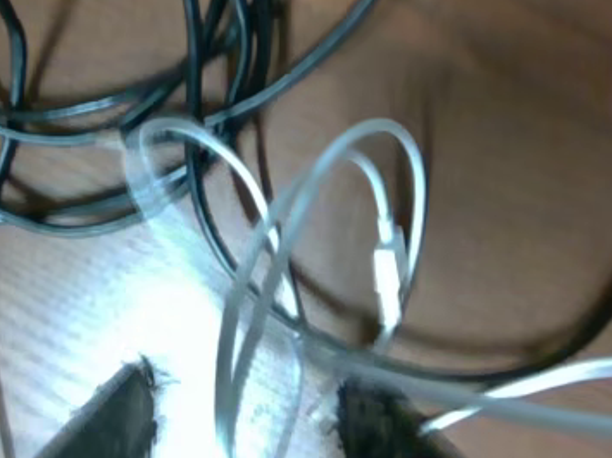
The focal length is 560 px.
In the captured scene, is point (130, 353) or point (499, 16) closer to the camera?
point (499, 16)

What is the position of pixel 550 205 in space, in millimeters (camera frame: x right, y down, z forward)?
(73, -7, 179)

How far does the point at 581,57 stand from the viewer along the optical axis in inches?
6.81

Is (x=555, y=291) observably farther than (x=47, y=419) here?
No

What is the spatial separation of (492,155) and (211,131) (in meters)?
0.09

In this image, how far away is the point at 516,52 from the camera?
0.571 feet

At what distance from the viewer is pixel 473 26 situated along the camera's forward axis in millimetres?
174

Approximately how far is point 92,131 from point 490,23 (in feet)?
0.43

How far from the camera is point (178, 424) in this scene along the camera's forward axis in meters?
0.20

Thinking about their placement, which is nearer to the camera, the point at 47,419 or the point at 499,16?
the point at 499,16

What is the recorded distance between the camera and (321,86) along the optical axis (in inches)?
7.07

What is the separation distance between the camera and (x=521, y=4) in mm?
172

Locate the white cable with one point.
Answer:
(388, 260)

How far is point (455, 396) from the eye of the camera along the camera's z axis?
189mm

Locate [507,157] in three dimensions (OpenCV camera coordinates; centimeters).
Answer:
(6.0, -2.2, 17.8)

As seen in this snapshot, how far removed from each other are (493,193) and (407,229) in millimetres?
28

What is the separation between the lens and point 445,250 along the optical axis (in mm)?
183
